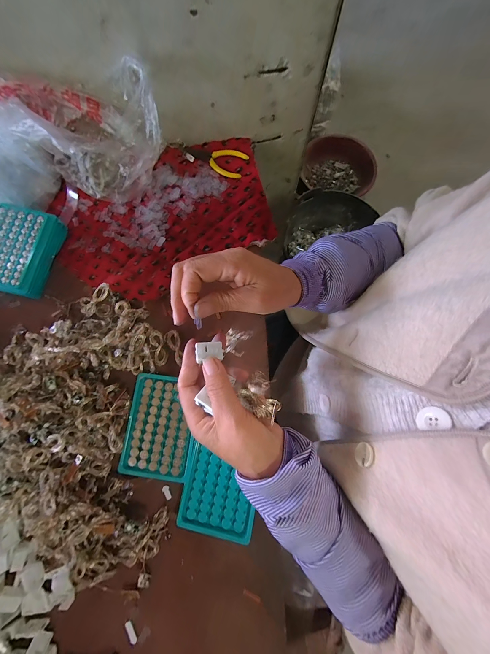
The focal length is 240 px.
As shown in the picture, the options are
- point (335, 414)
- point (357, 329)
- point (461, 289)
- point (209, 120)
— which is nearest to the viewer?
point (461, 289)

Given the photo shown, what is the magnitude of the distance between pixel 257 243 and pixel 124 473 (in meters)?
0.387

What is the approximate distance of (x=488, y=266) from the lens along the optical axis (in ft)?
0.611

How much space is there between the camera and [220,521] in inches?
12.02

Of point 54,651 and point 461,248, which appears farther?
point 54,651

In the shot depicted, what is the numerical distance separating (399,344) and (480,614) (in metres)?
0.174

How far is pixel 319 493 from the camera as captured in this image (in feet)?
0.732

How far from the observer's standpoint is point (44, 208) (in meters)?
0.411

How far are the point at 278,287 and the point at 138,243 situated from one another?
28.0 centimetres

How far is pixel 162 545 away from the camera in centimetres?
31.1

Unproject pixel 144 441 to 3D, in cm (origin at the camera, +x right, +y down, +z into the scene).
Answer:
(-13.8, 15.8, 32.6)

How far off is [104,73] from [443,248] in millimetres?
476

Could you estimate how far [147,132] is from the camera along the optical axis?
353mm

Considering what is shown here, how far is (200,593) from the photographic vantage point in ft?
0.979

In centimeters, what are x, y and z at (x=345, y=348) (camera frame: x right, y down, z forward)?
(11.8, 2.5, 27.8)

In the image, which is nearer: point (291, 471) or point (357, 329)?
point (291, 471)

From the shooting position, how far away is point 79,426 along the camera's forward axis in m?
0.312

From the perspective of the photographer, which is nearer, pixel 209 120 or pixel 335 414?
pixel 335 414

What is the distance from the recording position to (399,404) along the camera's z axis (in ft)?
0.735

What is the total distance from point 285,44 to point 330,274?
31.5 cm

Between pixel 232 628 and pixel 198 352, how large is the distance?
0.351 metres

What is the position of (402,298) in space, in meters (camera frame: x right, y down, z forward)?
(0.171, -0.031, 0.258)

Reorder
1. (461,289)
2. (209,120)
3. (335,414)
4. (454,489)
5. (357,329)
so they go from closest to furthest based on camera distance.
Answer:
(454,489) < (461,289) < (357,329) < (335,414) < (209,120)
